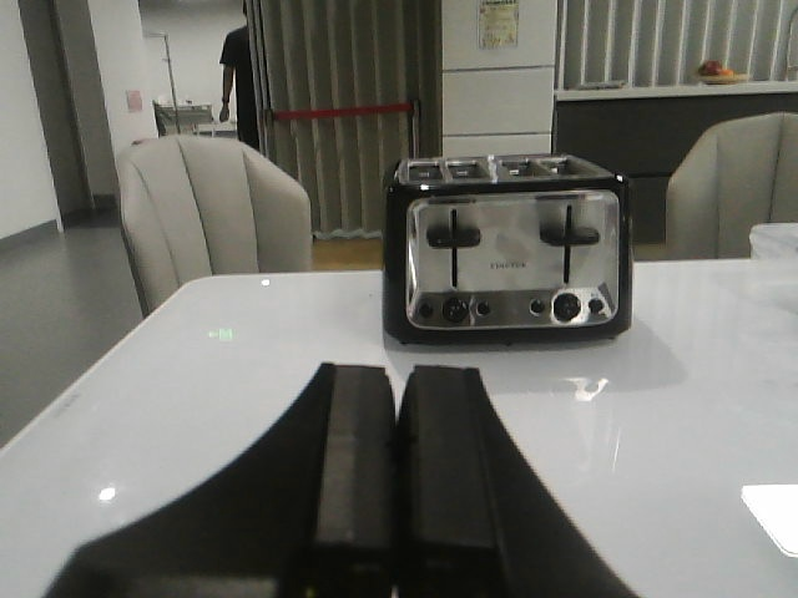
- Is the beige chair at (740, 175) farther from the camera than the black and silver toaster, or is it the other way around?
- The beige chair.
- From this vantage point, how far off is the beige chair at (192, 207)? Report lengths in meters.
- 1.521m.
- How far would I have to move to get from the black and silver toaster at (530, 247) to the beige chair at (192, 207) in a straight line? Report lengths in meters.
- 1.118m.
